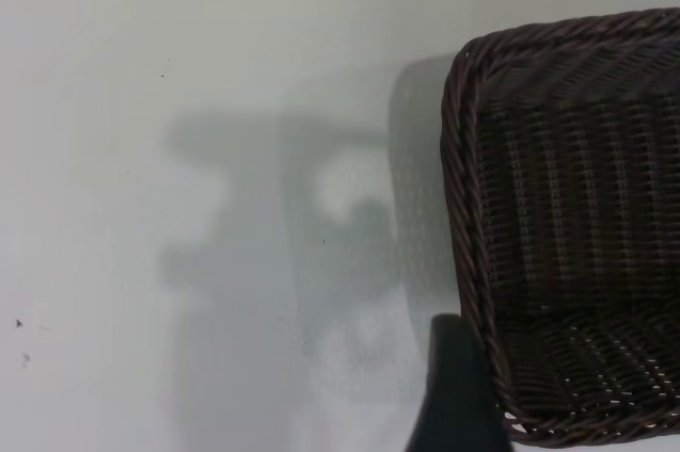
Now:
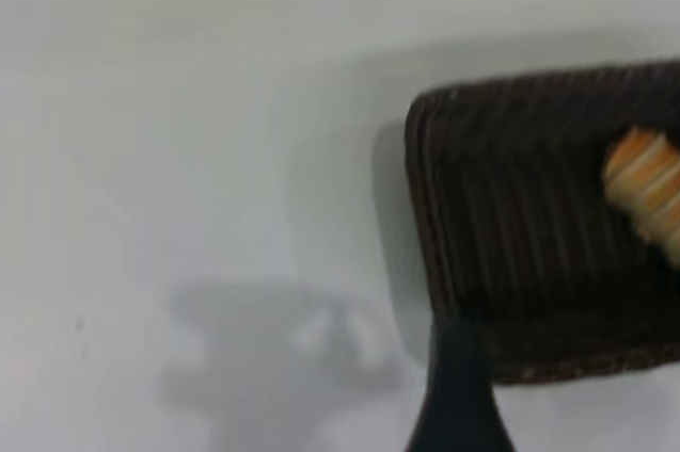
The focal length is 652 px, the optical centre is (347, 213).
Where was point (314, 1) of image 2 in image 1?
out of view
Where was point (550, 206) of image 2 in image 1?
[618, 179]
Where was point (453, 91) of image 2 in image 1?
[516, 35]
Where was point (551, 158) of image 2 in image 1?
[626, 115]
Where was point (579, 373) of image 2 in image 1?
[651, 429]
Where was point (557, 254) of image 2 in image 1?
[621, 241]
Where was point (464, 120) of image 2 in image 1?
[524, 72]
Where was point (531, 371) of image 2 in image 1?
[590, 427]
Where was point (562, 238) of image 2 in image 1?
[628, 221]
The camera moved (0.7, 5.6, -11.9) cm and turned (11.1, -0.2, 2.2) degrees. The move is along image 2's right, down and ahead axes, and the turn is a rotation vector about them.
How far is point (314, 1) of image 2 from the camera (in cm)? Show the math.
In image 1: out of view, so can't triangulate
Depth by eye ≈ 53.6 cm
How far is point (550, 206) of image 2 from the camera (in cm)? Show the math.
In image 1: (618, 179)
Lens distortion: small
With the camera's turn undone = (618, 179) rotated by (-11.1, 0.2, -2.2) degrees = (624, 295)
Disparity in y = 295 - 206 = 89 px
Pixels from centre = 295 - 213 = 82 px
Depth = (focal length * move down - pixels from centre * move ahead) / disparity = (652 * 5.6 - 82 * (-11.9)) / 89 = (3651.2 - (-975.8)) / 89 = 4627 / 89 = 52.0 cm
